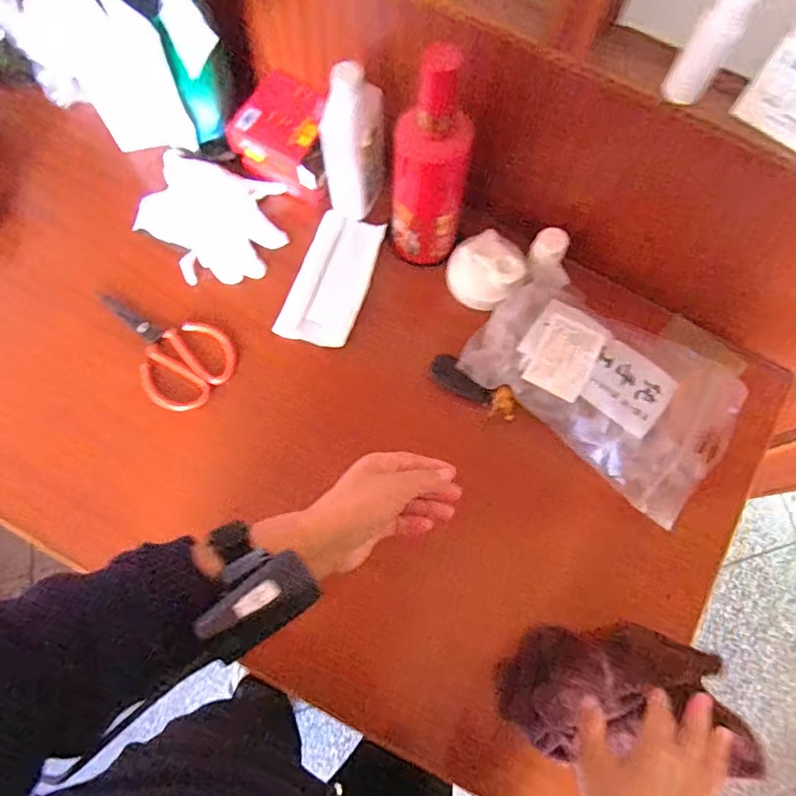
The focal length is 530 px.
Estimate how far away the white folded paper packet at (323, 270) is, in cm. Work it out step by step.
Edges: (361, 221), (305, 342)
Real size ≈ 15.8 cm
Size in the image = √((361 − 305)² + (342 − 221)²) = 133 px
Distance = focal length × real size / size in the image = 530 × 15.8 / 133 = 63.0 cm
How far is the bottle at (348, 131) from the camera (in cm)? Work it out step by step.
Edges: (351, 60), (350, 219)
Real size ≈ 17.4 cm
Size in the image = √((351 − 350)² + (219 − 60)²) = 159 px
Distance = focal length × real size / size in the image = 530 × 17.4 / 159 = 58.0 cm
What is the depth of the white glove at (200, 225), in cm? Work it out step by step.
Edges: (141, 198), (284, 246)
Real size ≈ 17.9 cm
Size in the image = √((284 − 141)² + (246 − 198)²) = 151 px
Distance = focal length × real size / size in the image = 530 × 17.9 / 151 = 62.8 cm
